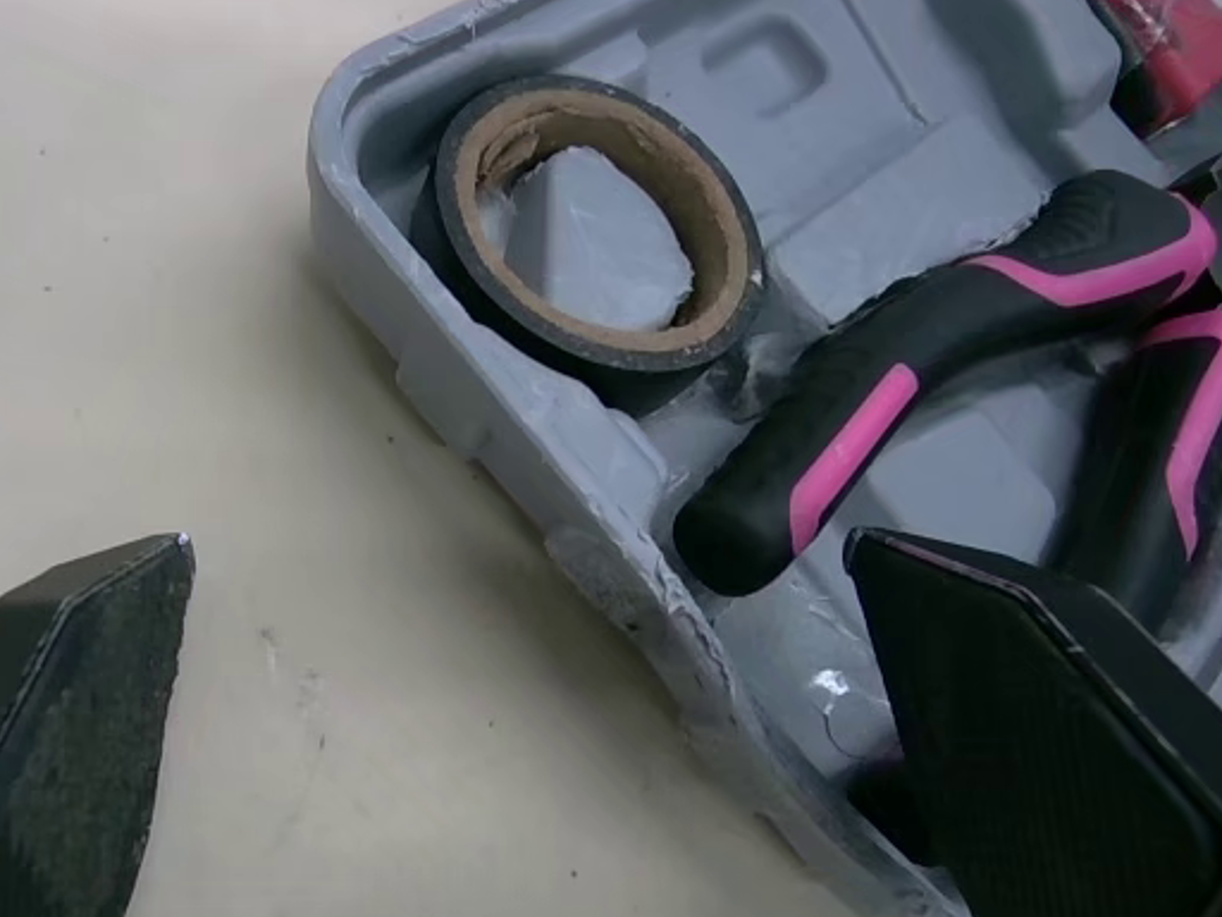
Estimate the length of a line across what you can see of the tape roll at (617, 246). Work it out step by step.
Actual size ~ 4.1 cm
Edges: (446, 133), (744, 331)
Size in the image = sqrt((744 - 446)**2 + (331 - 133)**2) = 358 px
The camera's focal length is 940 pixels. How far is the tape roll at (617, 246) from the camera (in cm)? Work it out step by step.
Depth = focal length * actual size / size in the image = 940 * 4.1 / 358 = 10.8 cm
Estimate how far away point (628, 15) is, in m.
0.120
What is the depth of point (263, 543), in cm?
10.9
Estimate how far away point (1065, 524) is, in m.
0.129
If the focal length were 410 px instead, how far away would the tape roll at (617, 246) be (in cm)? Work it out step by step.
Depth = focal length * actual size / size in the image = 410 * 4.1 / 358 = 4.7 cm
